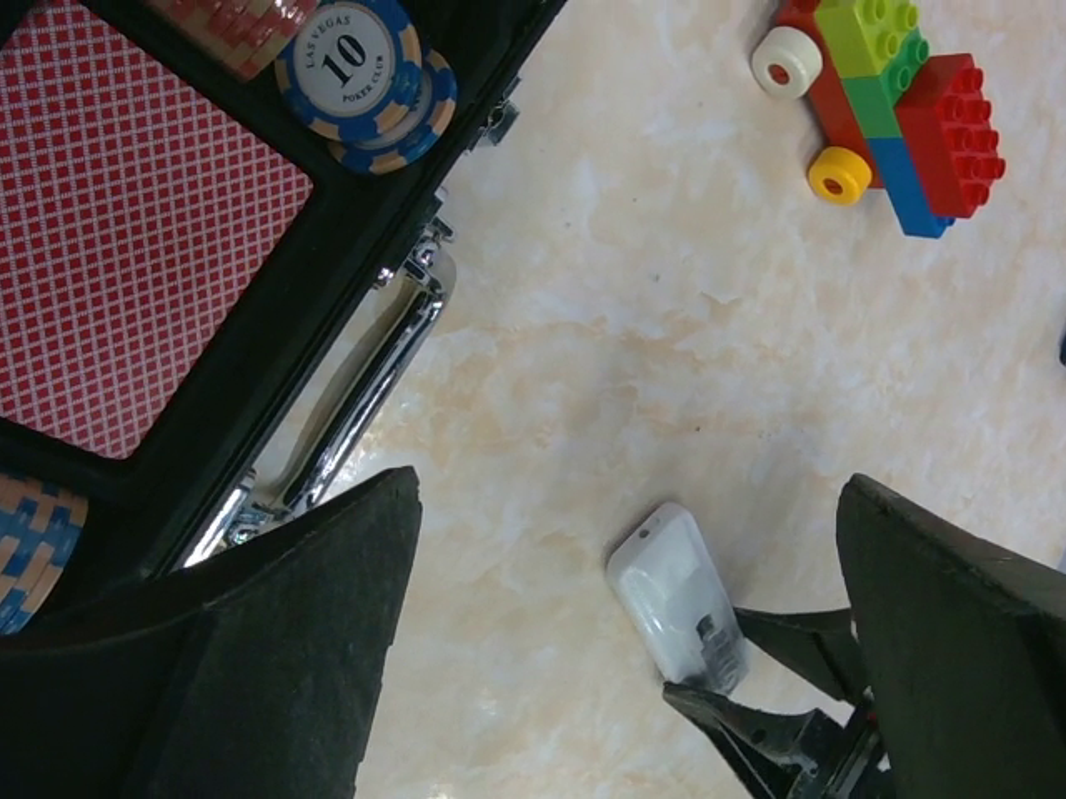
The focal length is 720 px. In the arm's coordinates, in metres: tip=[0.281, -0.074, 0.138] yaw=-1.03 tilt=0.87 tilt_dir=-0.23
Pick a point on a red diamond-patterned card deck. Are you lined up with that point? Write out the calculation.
Red diamond-patterned card deck: at (70, 250)
Where the gripper would land if lowered vertically: (396, 380)
Error right in the picture ~ -0.080 m
Error up in the picture ~ 0.048 m
Picture right, in the arm's axes = (cos(yaw), sin(yaw)) = (cos(-1.03), sin(-1.03)) = (0.515, -0.857)
Picture up, in the arm's axes = (-sin(yaw), cos(yaw)) = (0.857, 0.515)
Move = error right * picture right + error up * picture up = -0.080 * (0.515, -0.857) + 0.048 * (0.857, 0.515) = (0.000, 0.093) m
New position = tip + move = (0.281, -0.074) + (0.000, 0.093) = (0.281, 0.019) m
Length of the move = sqrt(0.000**2 + 0.093**2) = 0.093 m
Lined up (within 0.02 m)? 0.093 >= 0.02, so no
